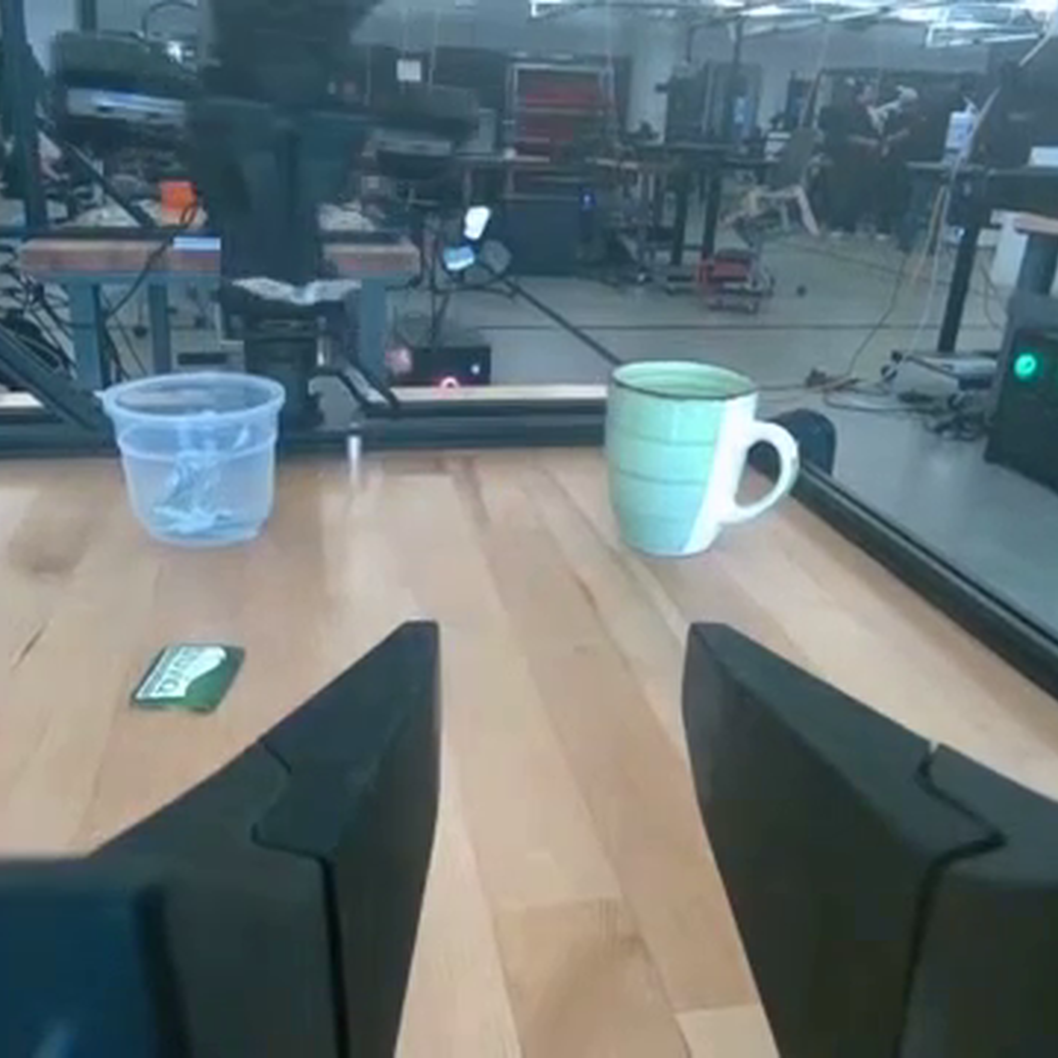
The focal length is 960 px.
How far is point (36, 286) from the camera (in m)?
2.017
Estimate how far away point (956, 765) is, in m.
0.072
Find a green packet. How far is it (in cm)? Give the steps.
Pixel: (195, 665)
Edge pixels: (146, 675), (234, 680)
Size in the image = sqrt((234 - 146)**2 + (680 - 675)**2) = 88 px
Actual size ~ 4.2 cm
Distance = focal length * actual size / size in the image = 960 * 4.2 / 88 = 45.8 cm
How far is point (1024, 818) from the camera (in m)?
0.064
